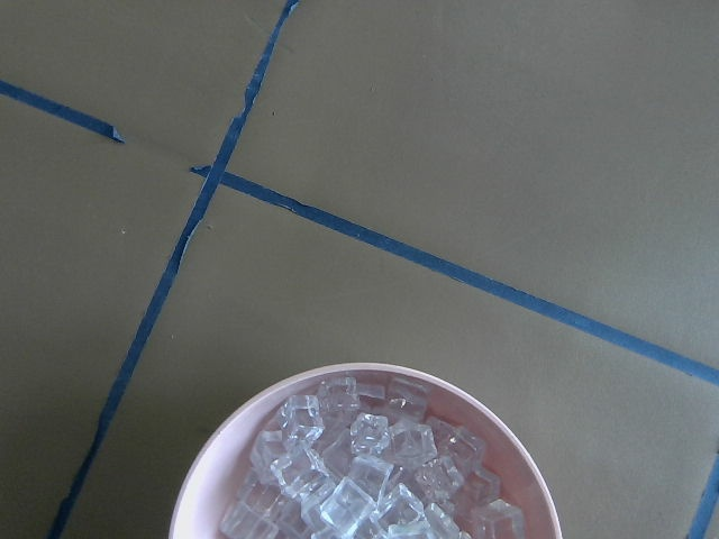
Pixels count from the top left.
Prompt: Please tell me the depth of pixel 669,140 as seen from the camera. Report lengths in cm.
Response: 37.1 cm

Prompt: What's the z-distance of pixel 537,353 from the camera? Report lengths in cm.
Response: 36.4 cm

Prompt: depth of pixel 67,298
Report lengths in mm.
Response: 382 mm

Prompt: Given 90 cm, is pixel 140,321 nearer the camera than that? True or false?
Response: true

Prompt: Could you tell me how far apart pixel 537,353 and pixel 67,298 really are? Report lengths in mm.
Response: 342 mm

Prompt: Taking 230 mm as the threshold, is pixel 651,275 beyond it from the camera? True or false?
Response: true

